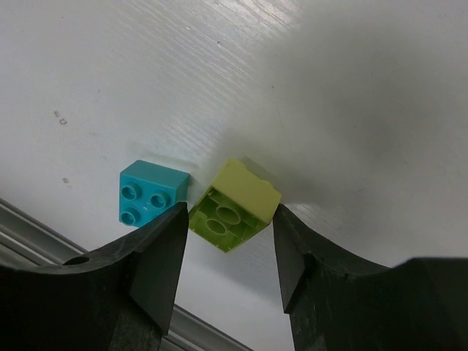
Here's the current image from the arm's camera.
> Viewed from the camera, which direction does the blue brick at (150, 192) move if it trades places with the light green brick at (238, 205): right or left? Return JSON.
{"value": "right"}
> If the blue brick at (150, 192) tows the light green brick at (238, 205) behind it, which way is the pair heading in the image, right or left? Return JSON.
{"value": "left"}
